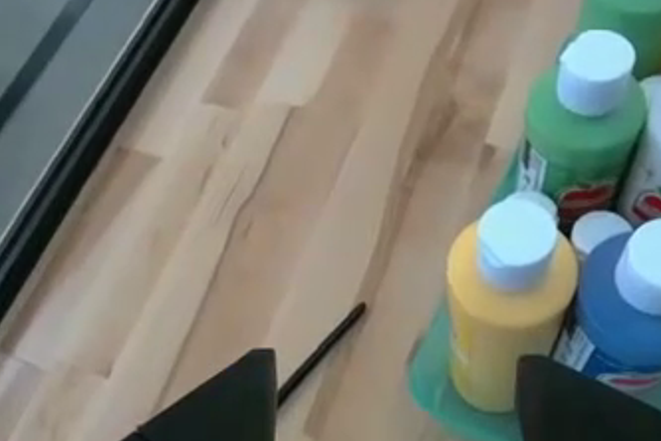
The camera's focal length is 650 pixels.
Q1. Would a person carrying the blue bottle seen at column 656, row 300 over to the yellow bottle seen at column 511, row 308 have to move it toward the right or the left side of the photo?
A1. left

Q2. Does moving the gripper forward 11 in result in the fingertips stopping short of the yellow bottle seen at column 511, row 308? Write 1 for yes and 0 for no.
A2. 0

